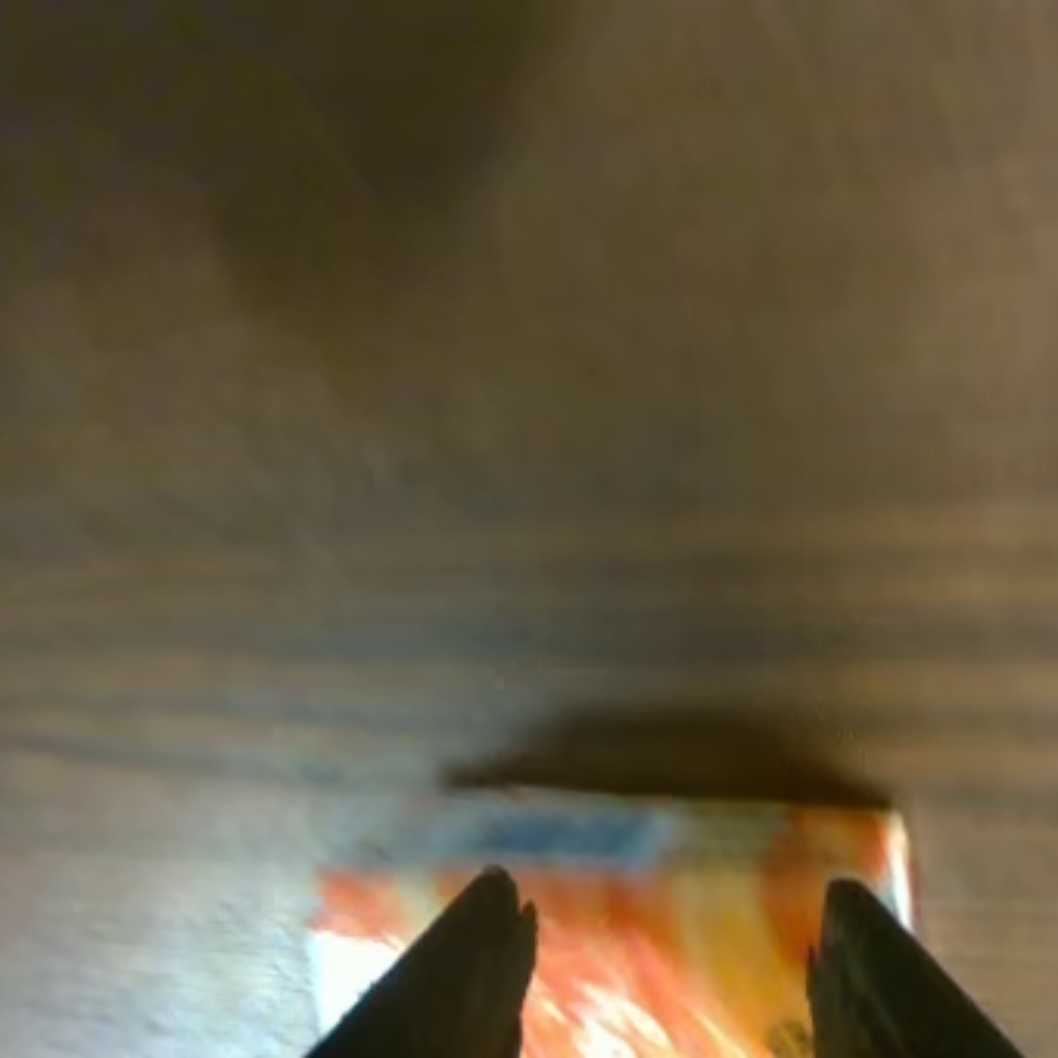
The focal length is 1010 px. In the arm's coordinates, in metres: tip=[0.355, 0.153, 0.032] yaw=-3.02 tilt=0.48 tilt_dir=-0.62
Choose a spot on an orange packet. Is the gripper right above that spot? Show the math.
Orange packet: at (676, 885)
Where the gripper would land: (730, 843)
Gap right in the picture ≈ -0.004 m
Gap up in the picture ≈ -0.003 m
Picture right, in the arm's axes = (cos(yaw), sin(yaw)) = (cos(-3.02), sin(-3.02)) = (-0.993, -0.121)
Picture up, in the arm's axes = (-sin(yaw), cos(yaw)) = (0.121, -0.993)
Move = gap right × picture right + gap up × picture up = -0.004 × (-0.993, -0.121) + (-0.003) × (0.121, -0.993) = (0.004, 0.003) m
New position = tip + move = (0.355, 0.153) + (0.004, 0.003) = (0.359, 0.156) m
Distance to move = √(0.004² + 0.003²) = 0.005 m
Lined up (within 0.02 m)? 0.005 < 0.02, so yes
